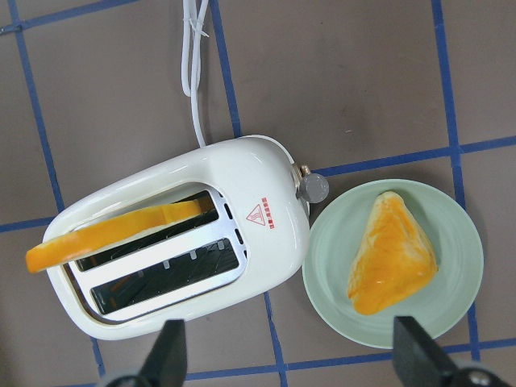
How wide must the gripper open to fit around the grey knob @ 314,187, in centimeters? 2.4 centimeters, roughly.
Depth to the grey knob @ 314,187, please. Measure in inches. 12.0 inches.
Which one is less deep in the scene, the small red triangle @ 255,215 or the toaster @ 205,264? The small red triangle is the nearer one.
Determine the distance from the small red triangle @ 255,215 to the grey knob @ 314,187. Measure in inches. Roughly 2.2 inches.
